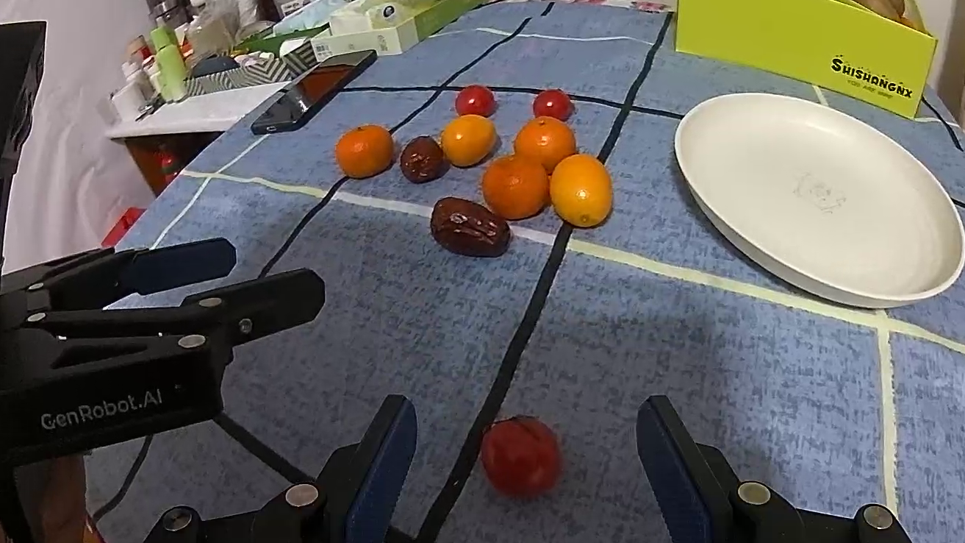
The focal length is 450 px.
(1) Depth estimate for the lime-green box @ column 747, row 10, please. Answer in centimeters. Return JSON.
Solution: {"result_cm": 32.7}
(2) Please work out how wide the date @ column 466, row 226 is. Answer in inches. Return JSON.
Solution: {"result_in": 1.0}
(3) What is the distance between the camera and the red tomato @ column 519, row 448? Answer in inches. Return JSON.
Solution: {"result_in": 5.5}
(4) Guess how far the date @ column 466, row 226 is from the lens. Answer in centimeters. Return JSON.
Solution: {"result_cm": 21.4}
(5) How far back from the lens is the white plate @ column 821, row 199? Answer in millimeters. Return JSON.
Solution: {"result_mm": 223}
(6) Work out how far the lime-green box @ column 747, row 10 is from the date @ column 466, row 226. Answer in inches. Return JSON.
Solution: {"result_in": 13.8}
